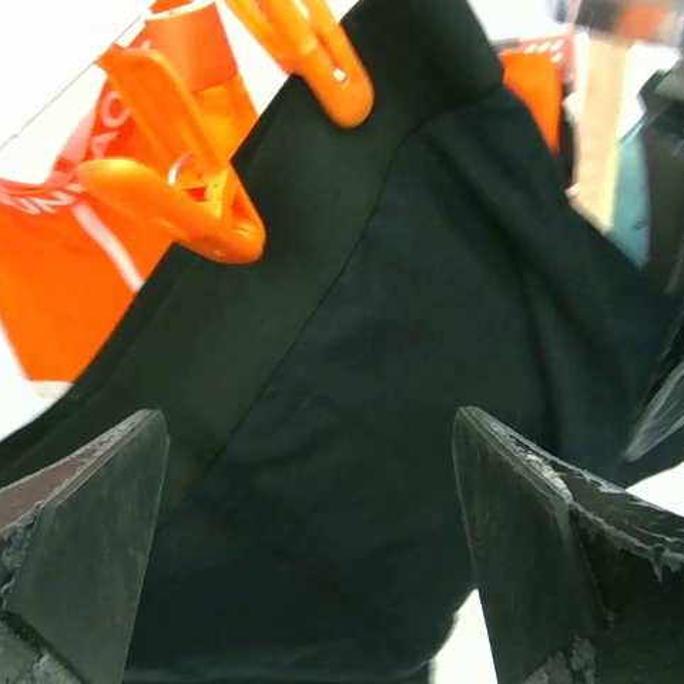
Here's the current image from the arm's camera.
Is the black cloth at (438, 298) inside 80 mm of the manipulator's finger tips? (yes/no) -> Yes.
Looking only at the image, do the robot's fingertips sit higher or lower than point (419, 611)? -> Higher.
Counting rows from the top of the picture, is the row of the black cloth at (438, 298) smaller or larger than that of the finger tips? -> Smaller.
